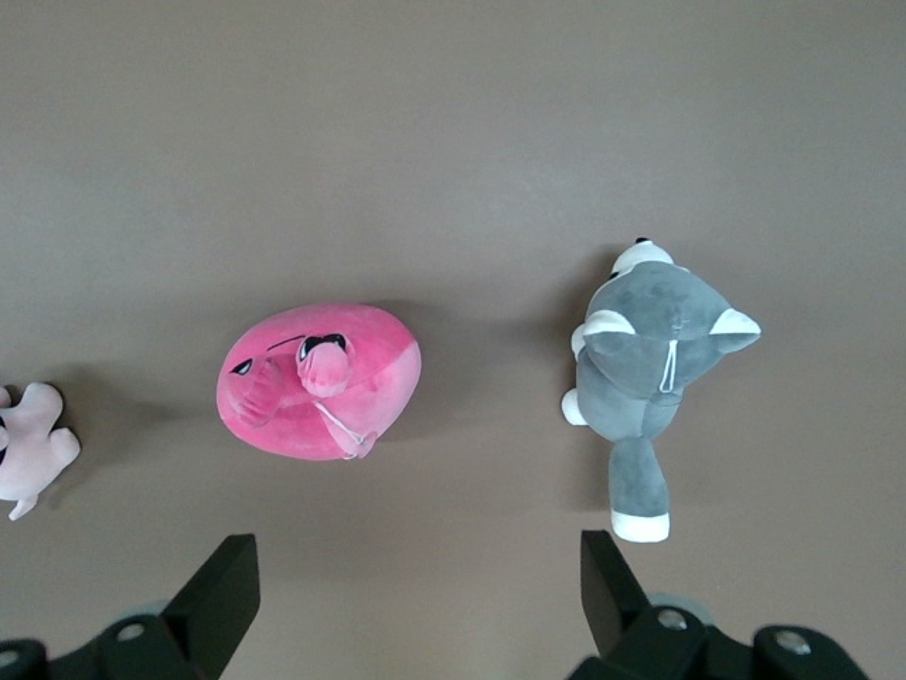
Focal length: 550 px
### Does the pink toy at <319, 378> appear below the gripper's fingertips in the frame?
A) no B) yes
A

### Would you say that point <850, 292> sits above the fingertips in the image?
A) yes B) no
A

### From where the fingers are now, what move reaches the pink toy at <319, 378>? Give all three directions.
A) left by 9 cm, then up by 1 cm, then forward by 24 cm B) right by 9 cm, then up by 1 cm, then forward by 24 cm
A

